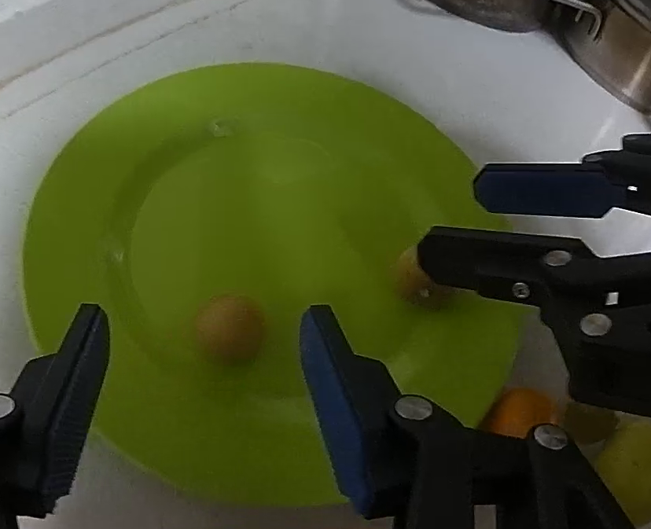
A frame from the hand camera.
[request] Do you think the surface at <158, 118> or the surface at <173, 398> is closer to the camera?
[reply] the surface at <173, 398>
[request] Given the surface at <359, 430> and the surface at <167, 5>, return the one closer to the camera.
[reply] the surface at <359, 430>
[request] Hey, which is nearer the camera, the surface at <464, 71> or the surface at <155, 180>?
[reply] the surface at <155, 180>
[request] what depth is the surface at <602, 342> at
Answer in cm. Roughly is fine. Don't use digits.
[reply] nine centimetres
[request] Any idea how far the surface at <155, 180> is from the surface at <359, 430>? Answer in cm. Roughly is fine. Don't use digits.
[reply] seventeen centimetres
